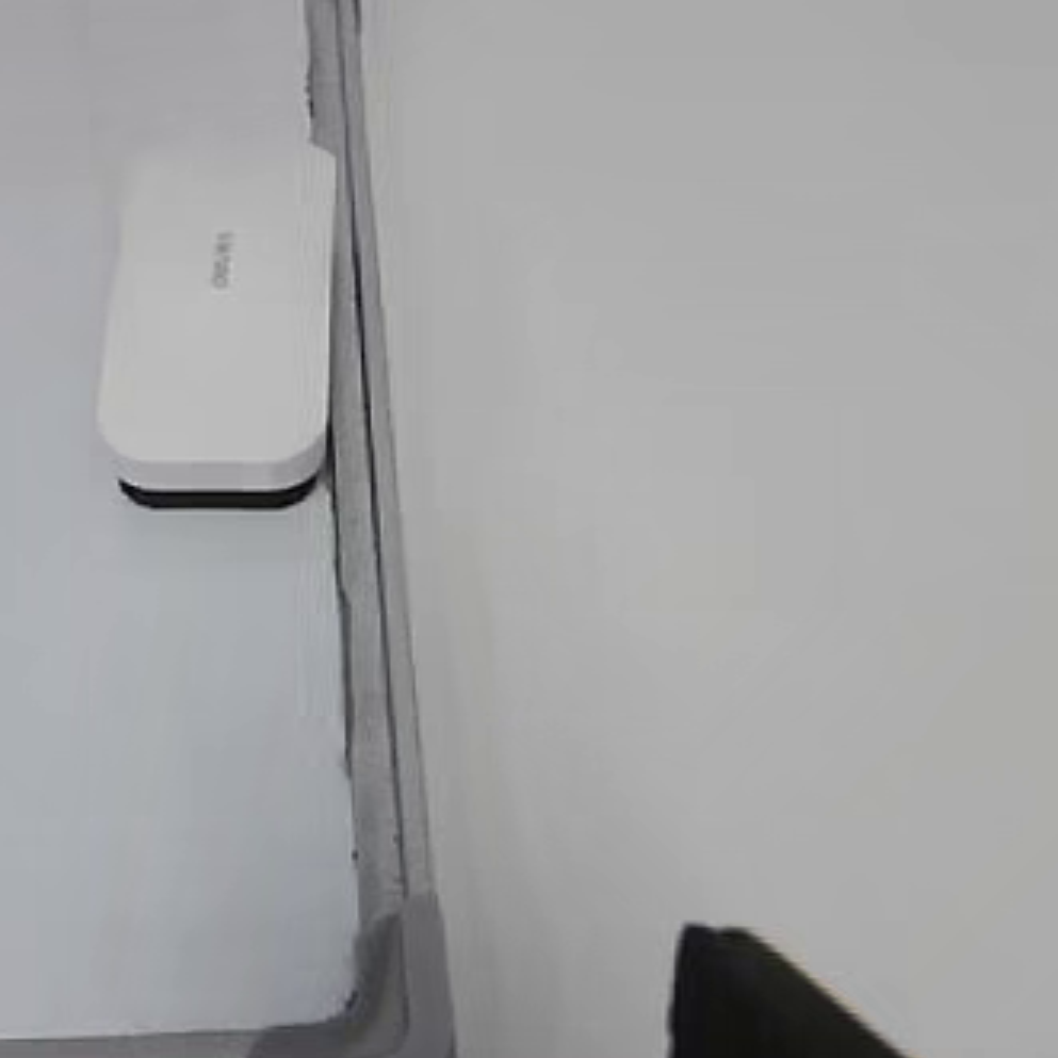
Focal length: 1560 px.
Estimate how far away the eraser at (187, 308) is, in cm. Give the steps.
Actual size ≈ 6.3 cm
Endpoints: (107, 305), (330, 314)
Size in pixels = √((330 − 107)² + (314 − 305)²) = 223 px
Depth = focal length × actual size / size in pixels = 1560 × 6.3 / 223 = 44.1 cm
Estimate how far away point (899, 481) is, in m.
0.430
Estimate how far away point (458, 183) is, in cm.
50.6
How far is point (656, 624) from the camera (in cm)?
40.4
